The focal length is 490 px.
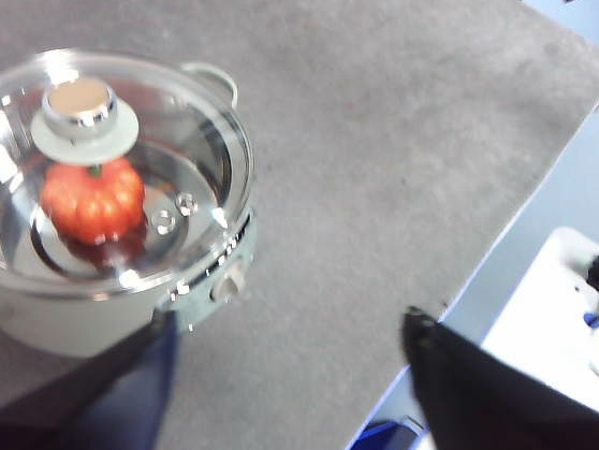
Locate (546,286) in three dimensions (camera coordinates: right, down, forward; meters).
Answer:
(0.301, 0.075, 0.602)

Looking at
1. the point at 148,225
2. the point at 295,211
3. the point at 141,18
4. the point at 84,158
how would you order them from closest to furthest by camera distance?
the point at 84,158 < the point at 148,225 < the point at 295,211 < the point at 141,18

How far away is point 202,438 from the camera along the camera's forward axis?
40.6cm

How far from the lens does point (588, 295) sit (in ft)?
1.967

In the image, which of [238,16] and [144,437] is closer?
[144,437]

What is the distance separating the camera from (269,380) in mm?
441

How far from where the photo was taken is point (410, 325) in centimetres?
12.8

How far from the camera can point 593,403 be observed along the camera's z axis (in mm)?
516

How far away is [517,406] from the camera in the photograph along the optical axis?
82 millimetres

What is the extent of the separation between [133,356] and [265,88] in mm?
579

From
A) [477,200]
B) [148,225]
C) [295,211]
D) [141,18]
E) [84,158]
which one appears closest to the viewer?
[84,158]

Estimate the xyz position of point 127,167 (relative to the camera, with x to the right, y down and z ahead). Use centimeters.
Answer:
(-14.2, -4.8, 39.9)

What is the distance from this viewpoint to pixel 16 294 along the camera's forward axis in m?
0.314

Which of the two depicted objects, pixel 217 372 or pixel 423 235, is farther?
pixel 423 235

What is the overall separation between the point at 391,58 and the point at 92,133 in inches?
19.88

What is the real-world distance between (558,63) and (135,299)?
2.449 ft

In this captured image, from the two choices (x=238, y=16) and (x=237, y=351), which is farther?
(x=238, y=16)

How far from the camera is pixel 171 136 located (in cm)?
46.3

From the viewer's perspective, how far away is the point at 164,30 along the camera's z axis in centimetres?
66.9

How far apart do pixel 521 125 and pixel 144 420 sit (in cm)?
69.4

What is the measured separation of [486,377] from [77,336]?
1.115 feet

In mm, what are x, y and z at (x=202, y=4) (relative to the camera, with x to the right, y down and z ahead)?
(-142, -323, 715)

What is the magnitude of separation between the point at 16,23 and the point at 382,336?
0.605m
